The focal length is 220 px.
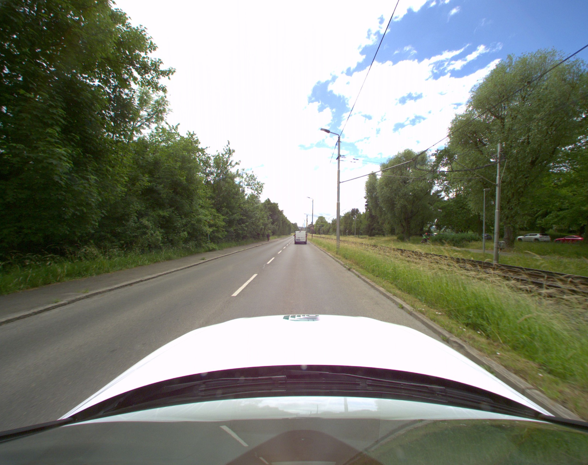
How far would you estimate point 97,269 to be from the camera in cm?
792

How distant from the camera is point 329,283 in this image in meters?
6.59

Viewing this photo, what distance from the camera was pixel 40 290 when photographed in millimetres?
5642

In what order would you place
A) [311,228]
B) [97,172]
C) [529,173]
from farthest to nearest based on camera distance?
[311,228], [529,173], [97,172]

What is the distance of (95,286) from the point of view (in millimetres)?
6196

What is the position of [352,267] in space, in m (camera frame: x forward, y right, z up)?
(8.94, 2.21, -1.44)

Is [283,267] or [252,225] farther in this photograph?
[252,225]

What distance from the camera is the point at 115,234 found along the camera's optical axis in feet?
36.6

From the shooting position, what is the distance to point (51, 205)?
24.7 feet

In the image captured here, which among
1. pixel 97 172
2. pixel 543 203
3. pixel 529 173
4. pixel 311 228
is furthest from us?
pixel 311 228

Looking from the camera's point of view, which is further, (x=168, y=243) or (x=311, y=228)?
(x=311, y=228)

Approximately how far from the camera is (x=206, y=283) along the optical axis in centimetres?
686

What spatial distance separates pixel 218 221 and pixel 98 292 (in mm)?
14461

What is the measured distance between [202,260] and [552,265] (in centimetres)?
2162

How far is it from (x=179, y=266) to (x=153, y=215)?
3779mm

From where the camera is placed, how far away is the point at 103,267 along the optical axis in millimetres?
8108

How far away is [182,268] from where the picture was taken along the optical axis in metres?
10.00

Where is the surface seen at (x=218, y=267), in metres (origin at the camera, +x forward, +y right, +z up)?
(10.14, -3.66, -1.64)

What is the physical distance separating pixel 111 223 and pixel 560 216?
38292 millimetres

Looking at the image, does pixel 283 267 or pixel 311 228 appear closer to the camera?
pixel 283 267

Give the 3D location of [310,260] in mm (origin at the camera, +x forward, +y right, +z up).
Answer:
(12254, 690, -1618)

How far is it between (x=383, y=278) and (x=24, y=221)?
11.0 metres

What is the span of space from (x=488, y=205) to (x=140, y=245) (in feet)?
102
